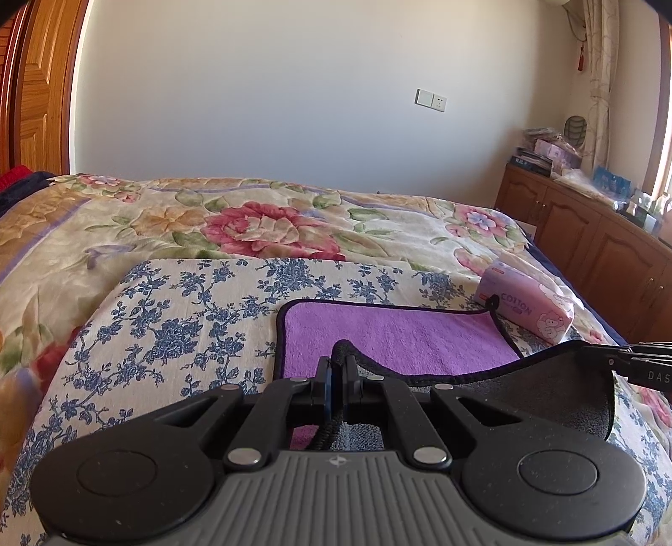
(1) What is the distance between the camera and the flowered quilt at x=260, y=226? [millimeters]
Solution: 608mm.
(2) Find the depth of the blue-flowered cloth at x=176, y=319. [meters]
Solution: 0.297m.
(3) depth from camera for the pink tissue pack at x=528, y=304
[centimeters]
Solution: 38.6cm.
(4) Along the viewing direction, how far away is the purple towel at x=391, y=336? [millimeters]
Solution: 331mm.
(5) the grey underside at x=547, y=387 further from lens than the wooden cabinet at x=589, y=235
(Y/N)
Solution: N.
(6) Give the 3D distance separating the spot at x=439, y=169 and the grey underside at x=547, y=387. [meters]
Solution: 1.640m.
